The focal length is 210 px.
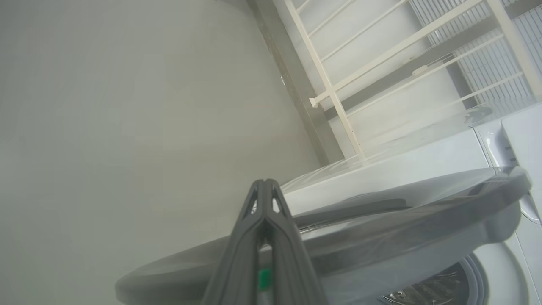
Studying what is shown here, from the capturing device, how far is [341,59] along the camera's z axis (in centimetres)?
115.4

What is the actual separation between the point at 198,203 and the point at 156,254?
194 millimetres

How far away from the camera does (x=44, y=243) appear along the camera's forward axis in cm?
41.2

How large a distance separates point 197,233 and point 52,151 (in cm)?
44.7

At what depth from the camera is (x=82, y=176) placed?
0.51 m

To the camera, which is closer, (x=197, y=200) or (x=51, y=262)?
(x=51, y=262)

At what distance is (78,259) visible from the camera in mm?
448

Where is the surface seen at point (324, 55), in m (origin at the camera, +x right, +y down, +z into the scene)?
(0.310, -0.627, 1.187)

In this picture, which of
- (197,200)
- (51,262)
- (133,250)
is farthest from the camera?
(197,200)

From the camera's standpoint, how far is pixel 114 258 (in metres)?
0.50

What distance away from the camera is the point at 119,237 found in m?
0.53

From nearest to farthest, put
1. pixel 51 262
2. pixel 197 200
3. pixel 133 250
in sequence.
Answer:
pixel 51 262 → pixel 133 250 → pixel 197 200

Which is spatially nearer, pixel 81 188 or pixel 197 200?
pixel 81 188

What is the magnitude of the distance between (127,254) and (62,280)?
0.443 ft

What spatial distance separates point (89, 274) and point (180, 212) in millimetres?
266

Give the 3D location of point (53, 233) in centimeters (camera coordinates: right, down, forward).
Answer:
(-48.4, 15.8, 42.9)

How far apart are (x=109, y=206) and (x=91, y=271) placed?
0.16 m

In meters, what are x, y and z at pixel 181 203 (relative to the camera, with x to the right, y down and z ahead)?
(-0.301, 0.138, 0.681)

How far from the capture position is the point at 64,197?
46.8 cm

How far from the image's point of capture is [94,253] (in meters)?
0.47

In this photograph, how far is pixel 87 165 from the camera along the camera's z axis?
0.53 meters

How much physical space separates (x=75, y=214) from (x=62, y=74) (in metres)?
0.40

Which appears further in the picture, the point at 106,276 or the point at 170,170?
the point at 170,170
